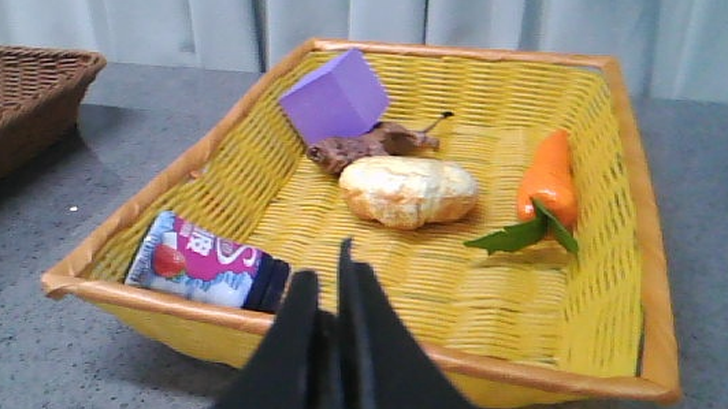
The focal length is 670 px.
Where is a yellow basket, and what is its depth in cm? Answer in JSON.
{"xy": [490, 309], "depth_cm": 39.8}
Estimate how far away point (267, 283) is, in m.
0.354
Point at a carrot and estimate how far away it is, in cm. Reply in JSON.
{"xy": [546, 177], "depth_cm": 46.2}
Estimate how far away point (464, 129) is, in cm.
62.0
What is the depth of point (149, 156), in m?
0.615
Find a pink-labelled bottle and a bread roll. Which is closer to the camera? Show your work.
Pink-labelled bottle: at (204, 264), depth ~ 34.9 cm
Bread roll: at (409, 190), depth ~ 44.6 cm
Comparison: 34.9 < 44.6
Closer to the camera: pink-labelled bottle
